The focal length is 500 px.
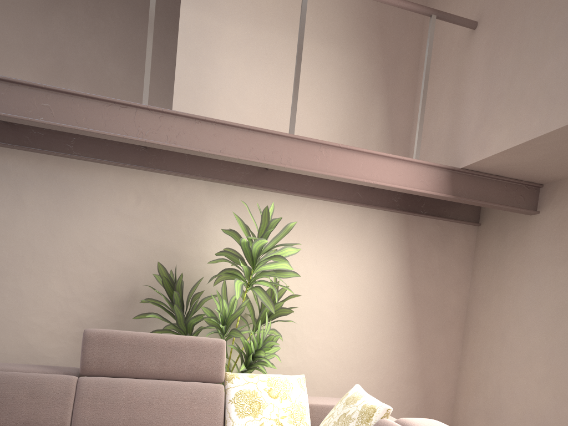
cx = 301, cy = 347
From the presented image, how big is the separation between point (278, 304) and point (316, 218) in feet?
2.92

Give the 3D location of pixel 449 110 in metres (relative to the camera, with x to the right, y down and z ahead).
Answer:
(1.07, -1.71, 3.64)

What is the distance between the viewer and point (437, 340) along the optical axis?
435 centimetres

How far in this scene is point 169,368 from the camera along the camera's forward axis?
284cm

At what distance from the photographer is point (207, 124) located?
2.98m

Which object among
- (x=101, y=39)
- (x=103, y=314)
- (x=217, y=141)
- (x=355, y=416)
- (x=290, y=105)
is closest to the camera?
(x=355, y=416)

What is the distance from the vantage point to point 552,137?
8.94ft

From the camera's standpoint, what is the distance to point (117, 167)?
3.52m

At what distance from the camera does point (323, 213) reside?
156 inches

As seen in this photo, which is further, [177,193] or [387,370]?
[387,370]

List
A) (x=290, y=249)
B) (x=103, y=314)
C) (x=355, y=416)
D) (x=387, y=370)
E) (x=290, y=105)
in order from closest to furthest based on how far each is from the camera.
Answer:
(x=355, y=416) → (x=290, y=249) → (x=103, y=314) → (x=290, y=105) → (x=387, y=370)

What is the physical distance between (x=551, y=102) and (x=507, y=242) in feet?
4.60

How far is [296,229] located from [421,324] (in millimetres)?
1345

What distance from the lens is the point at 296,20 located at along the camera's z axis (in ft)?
12.6

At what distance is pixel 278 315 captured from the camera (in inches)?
142

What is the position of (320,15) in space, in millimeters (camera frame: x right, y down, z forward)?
(149, -2565, 3883)

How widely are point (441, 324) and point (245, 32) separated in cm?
277

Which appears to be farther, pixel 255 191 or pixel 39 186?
pixel 255 191

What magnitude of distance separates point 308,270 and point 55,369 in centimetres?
199

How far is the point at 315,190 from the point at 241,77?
991 millimetres

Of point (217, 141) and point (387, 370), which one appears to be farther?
point (387, 370)

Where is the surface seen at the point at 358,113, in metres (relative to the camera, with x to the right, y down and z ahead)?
(0.46, -1.88, 4.05)

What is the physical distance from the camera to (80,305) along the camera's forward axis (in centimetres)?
356
